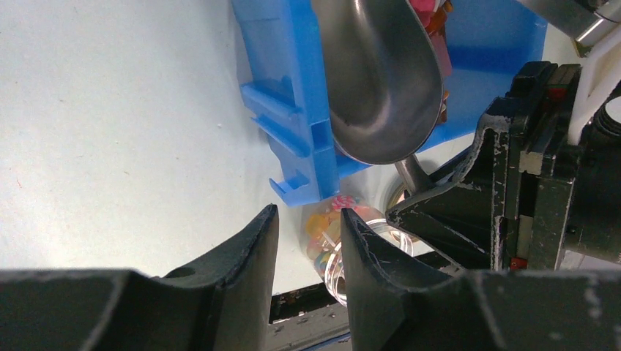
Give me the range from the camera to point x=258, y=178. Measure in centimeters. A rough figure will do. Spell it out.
Twenty-five centimetres
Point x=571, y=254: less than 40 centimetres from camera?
Yes
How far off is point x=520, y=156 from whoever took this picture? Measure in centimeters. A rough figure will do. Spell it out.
Twelve centimetres
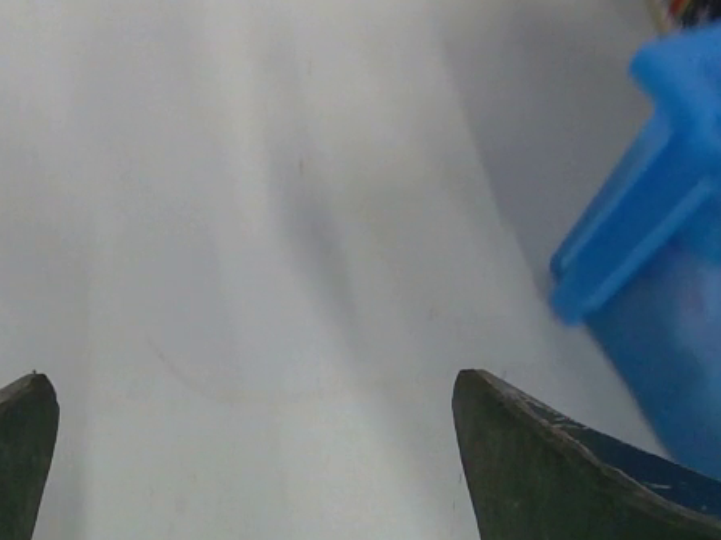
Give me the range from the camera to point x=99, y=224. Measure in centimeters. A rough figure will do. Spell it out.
Twenty-eight centimetres
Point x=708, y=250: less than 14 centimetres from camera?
No
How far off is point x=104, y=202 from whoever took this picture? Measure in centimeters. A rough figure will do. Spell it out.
Twenty-nine centimetres
